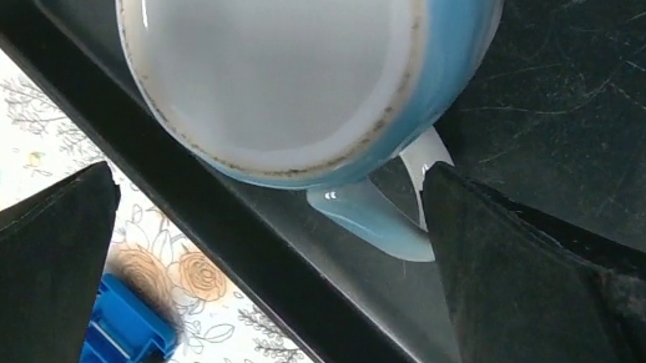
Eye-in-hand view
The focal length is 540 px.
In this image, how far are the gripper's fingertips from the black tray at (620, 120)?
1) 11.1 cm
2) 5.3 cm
1
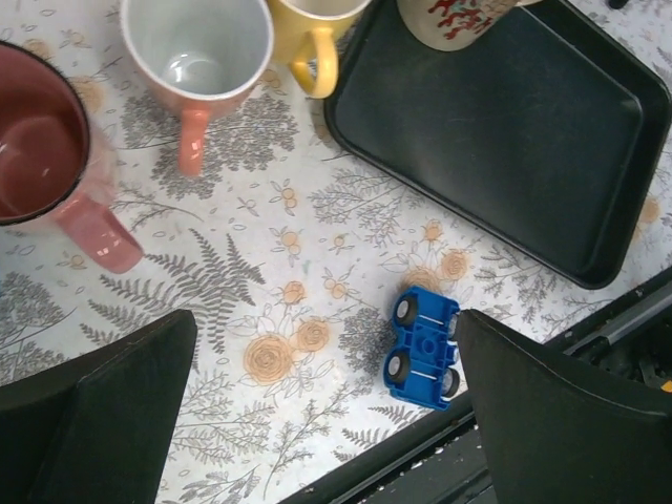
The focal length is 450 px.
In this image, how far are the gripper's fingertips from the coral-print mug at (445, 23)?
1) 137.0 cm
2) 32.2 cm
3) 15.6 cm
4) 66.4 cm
2
